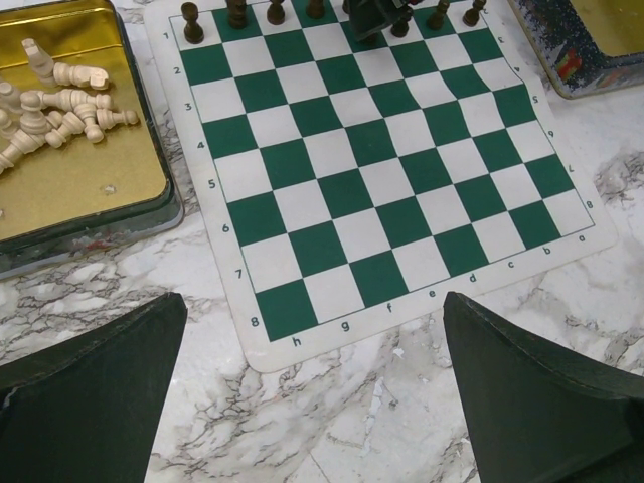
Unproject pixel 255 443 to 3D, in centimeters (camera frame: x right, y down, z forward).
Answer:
(-4.5, 13.5, 29.0)

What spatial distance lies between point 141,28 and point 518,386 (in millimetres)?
413

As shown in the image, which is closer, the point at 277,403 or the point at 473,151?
the point at 277,403

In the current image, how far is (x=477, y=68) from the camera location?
0.413m

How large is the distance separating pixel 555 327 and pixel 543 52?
26.8cm

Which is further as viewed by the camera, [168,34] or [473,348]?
[168,34]

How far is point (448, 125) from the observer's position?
387 mm

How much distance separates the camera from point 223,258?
0.326m

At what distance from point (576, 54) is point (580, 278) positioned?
202 millimetres

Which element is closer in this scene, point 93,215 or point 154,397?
point 154,397

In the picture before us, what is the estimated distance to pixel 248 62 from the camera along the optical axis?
38.2 centimetres

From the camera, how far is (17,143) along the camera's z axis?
1.040 feet

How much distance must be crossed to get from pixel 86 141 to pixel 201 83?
0.103 meters

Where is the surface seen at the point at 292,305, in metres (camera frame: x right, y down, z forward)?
(-0.022, 0.047, 0.321)

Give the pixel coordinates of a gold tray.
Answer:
(54, 216)

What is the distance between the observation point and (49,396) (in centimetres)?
7.8

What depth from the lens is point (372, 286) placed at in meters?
0.333

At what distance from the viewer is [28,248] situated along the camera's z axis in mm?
271
